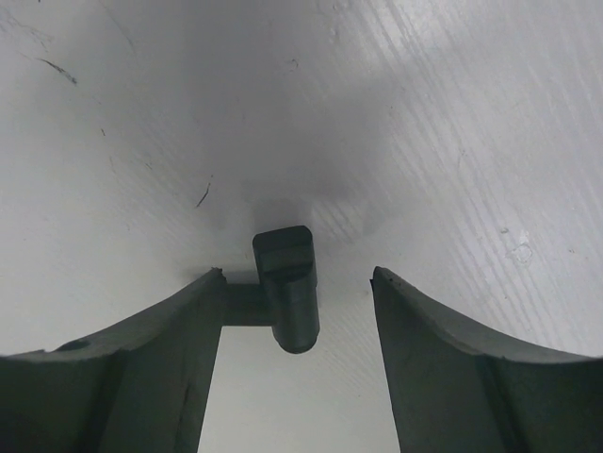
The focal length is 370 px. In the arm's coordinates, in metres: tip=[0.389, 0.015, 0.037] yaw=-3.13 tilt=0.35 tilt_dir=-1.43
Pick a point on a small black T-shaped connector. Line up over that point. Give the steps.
Small black T-shaped connector: at (287, 284)
Going straight down, the gripper lands at: (300, 260)
Gap right in the image ≈ -0.006 m
Gap up in the image ≈ -0.009 m
Image right, in the arm's axes = (cos(yaw), sin(yaw)) = (cos(-3.13), sin(-3.13)) = (-1.000, -0.012)
Image up, in the arm's axes = (-sin(yaw), cos(yaw)) = (0.012, -1.000)
Move = gap right × image right + gap up × image up = -0.006 × (-1.000, -0.012) + (-0.009) × (0.012, -1.000) = (0.006, 0.009) m
Goal = tip + move = (0.389, 0.015) + (0.006, 0.009) = (0.395, 0.024) m
Distance to move = √(0.006² + 0.009²) = 0.011 m
Lined up already (within 0.02 m)? 0.011 < 0.02, so yes
